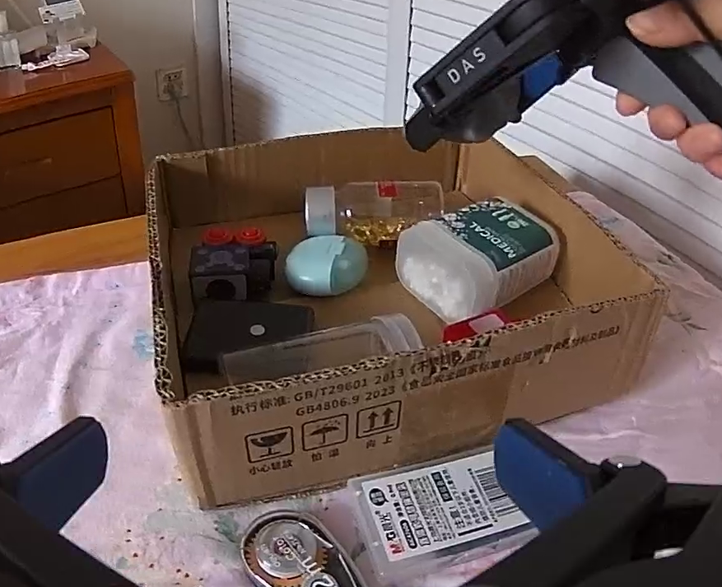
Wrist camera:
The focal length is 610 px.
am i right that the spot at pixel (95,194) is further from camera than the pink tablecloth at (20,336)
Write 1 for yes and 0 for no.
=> 1
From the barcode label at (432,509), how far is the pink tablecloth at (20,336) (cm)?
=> ~27.6 centimetres
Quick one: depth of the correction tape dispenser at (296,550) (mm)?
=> ~249 millimetres
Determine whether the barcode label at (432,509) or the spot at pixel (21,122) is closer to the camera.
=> the barcode label at (432,509)
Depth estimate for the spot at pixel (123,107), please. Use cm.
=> ~106.7 centimetres
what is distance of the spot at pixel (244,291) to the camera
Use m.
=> ~0.360 metres
